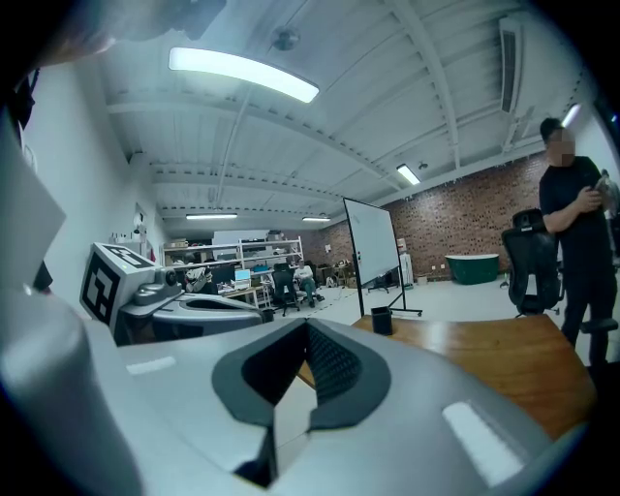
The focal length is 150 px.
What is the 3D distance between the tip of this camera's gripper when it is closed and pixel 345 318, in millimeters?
2816

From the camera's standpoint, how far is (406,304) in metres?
2.40

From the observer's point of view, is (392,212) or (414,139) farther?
(392,212)

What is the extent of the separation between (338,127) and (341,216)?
11.496ft

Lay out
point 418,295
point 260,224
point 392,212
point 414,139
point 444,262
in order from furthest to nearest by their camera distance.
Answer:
point 260,224 → point 392,212 → point 444,262 → point 418,295 → point 414,139

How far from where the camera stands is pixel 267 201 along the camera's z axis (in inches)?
152.74

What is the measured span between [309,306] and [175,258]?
3.67 meters

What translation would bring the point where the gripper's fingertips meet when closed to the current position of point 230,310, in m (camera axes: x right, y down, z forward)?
(-0.077, 0.015, 0.030)

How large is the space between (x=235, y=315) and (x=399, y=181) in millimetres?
4780

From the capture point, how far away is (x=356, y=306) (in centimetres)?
297.3

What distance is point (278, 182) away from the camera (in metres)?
3.05

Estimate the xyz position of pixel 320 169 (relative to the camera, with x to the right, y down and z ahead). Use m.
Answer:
(0.218, -1.574, 2.780)

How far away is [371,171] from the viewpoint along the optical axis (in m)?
2.74

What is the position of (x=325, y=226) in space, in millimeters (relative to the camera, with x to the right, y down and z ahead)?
(655, -788, 5738)

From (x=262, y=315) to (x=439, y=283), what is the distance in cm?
439.7

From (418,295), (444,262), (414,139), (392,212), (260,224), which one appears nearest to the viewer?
(414,139)

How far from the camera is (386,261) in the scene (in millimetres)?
1780

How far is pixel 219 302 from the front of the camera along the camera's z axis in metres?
0.15

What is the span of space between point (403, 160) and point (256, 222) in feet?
14.73

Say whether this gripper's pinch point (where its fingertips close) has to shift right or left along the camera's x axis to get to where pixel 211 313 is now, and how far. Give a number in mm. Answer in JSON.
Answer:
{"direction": "left", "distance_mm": 88}

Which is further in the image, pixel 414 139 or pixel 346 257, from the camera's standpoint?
pixel 346 257

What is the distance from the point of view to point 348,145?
2185mm

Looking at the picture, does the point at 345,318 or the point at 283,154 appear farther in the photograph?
the point at 345,318

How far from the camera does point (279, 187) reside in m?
3.09

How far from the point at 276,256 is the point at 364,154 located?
11.647 feet

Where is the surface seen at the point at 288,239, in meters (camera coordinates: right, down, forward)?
(-0.790, -0.232, 5.375)

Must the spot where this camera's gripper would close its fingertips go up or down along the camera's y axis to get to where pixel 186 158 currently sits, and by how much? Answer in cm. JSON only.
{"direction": "up", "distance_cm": 139.0}
